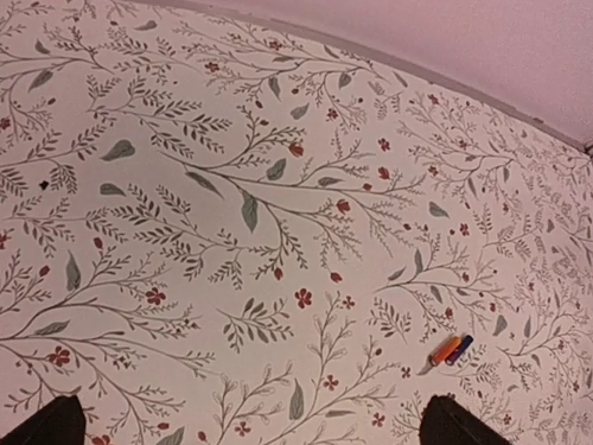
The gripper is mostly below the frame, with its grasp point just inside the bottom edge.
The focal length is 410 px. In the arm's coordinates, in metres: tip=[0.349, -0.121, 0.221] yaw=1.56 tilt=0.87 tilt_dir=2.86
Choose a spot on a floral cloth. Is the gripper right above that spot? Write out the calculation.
Floral cloth: at (211, 227)
Going straight down, the gripper lands at: (166, 391)
Gap right in the image ≈ 0.032 m
Gap up in the image ≈ 0.138 m
Image right, in the arm's axes = (cos(yaw), sin(yaw)) = (cos(1.56), sin(1.56)) = (0.011, 1.000)
Image up, in the arm's axes = (-sin(yaw), cos(yaw)) = (-1.000, 0.011)
Move = gap right × image right + gap up × image up = 0.032 × (0.011, 1.000) + 0.138 × (-1.000, 0.011) = (-0.138, 0.034) m
Target = tip + move = (0.349, -0.121) + (-0.138, 0.034) = (0.211, -0.087) m
Length of the move = √((-0.138)² + 0.034²) = 0.142 m
Lined up (within 0.02 m)? 0.142 ≥ 0.02, so no
